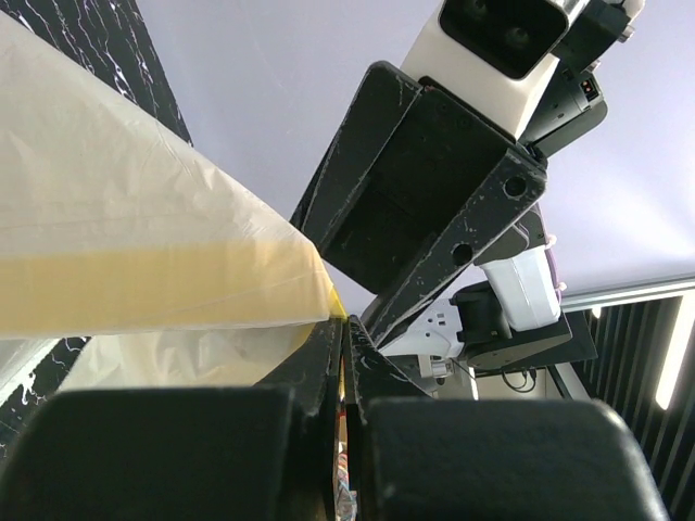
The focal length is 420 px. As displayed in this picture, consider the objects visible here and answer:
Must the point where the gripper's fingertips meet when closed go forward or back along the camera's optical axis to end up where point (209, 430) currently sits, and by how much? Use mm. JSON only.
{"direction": "back", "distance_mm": 117}

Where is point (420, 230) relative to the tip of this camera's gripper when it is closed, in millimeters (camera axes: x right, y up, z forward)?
(35, 35, 46)

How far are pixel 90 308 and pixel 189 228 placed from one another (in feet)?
0.136

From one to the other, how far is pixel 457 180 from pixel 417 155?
0.020 metres

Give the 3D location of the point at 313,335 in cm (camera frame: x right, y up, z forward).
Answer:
(-1.0, -1.9, 11.4)

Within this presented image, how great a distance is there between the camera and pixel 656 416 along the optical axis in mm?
3370

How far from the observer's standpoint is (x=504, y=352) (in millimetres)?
488

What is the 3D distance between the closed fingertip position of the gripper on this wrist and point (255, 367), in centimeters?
3.8

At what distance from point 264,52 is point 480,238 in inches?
23.19

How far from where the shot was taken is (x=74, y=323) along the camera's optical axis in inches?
5.39

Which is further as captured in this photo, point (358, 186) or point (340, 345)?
point (358, 186)

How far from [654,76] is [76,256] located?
78.4 cm

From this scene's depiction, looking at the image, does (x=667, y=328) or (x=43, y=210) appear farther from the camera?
(x=667, y=328)

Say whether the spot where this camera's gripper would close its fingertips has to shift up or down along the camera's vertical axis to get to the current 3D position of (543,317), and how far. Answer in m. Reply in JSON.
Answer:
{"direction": "down", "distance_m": 0.038}

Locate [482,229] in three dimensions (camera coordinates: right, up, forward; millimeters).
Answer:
(53, 14, 168)

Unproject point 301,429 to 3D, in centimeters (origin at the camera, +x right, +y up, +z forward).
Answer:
(-0.5, -1.7, 4.3)

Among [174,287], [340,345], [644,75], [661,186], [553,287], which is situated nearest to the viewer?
[340,345]

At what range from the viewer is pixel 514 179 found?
16.6cm

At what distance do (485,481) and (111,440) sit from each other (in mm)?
28

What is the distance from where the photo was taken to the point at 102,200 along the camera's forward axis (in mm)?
144

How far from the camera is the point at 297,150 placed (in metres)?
0.721

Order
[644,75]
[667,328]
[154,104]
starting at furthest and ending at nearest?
1. [667,328]
2. [644,75]
3. [154,104]

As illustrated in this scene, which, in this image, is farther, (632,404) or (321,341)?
(632,404)

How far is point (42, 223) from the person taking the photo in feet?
0.467

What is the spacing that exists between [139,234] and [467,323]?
0.428 meters

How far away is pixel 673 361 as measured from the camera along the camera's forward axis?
287.1cm

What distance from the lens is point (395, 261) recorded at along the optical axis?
205mm
